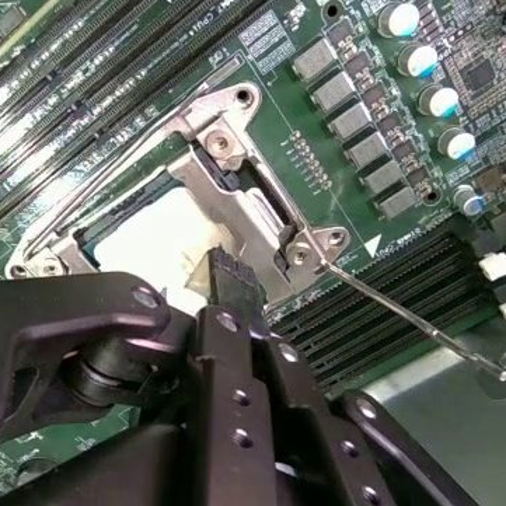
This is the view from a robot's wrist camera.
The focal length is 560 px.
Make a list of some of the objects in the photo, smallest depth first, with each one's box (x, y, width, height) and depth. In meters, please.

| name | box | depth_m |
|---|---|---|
| silver cylindrical capacitor | [378, 3, 42, 35] | 0.144 |
| silver cylindrical capacitor | [397, 42, 42, 36] | 0.149 |
| silver cylindrical capacitor | [418, 84, 42, 34] | 0.154 |
| silver cylindrical capacitor | [437, 128, 40, 32] | 0.161 |
| silver cylindrical capacitor | [453, 185, 33, 32] | 0.170 |
| black RAM slot | [273, 224, 222, 168] | 0.203 |

